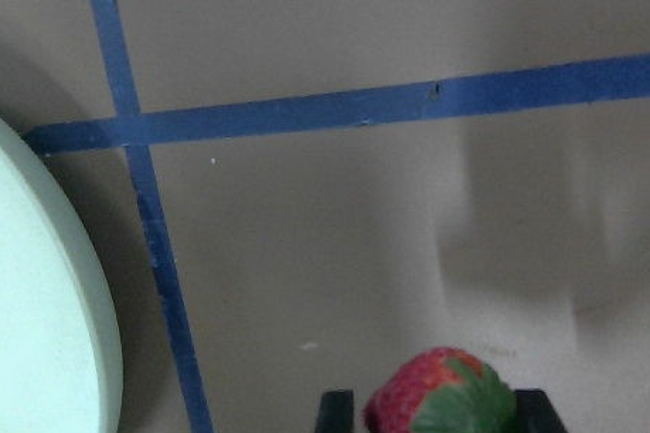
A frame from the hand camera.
Assuming x increases rightward, does the plate located at (23,351) have a larger x-coordinate than the image's centre pixel? No.
To move the strawberry located at (442,419) toward the frame edge it is already nearest, should the wrist yaw left or right? Left.
